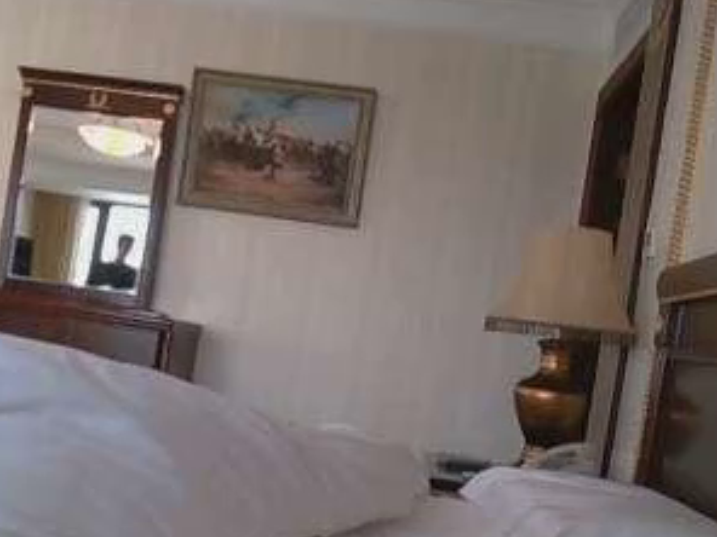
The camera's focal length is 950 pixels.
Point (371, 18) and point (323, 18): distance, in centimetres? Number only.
20.8
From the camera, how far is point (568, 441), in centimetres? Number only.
273.8
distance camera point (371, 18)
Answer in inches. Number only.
165.1
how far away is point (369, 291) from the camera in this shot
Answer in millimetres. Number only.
4095
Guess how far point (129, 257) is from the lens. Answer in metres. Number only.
4.123
